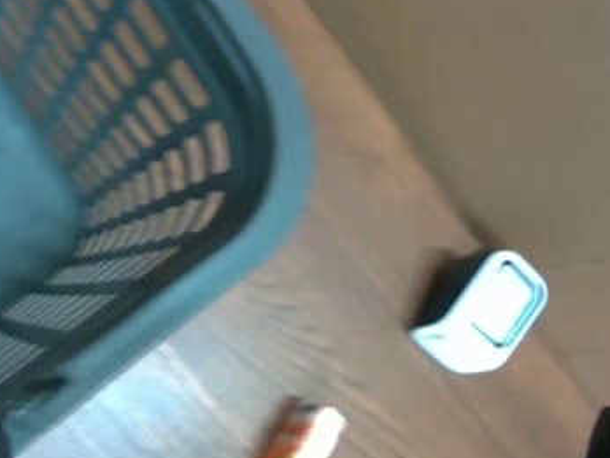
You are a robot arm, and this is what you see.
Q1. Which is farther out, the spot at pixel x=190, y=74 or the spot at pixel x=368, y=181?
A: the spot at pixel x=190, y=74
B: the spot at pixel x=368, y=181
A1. B

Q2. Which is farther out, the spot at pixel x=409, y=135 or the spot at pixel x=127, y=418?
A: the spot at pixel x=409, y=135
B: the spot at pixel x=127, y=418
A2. A

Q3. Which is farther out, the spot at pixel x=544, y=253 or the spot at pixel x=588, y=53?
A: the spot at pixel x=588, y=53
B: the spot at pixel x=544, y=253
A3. B

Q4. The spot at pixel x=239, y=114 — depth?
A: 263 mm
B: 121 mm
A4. A

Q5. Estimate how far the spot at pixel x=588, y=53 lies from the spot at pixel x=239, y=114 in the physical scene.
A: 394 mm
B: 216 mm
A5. A

